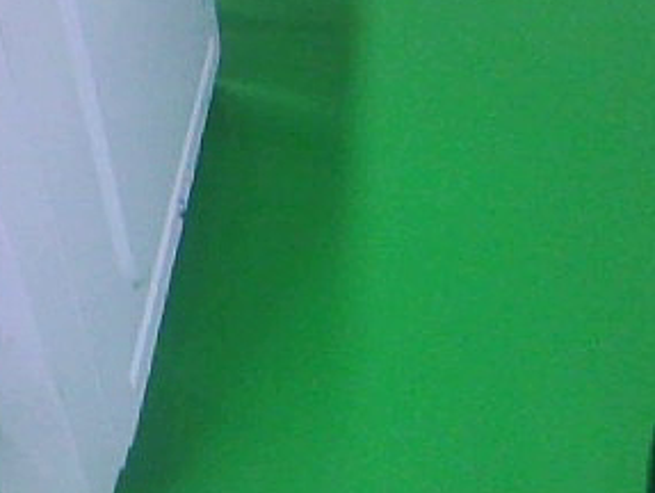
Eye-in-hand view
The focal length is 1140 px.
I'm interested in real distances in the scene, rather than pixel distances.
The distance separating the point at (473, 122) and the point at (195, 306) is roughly 17 cm.
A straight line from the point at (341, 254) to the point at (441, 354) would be 7 cm long.
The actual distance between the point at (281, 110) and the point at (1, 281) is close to 28 cm.
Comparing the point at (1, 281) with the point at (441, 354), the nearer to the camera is the point at (1, 281).
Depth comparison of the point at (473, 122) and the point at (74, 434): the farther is the point at (473, 122).
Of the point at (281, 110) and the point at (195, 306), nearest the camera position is the point at (195, 306).
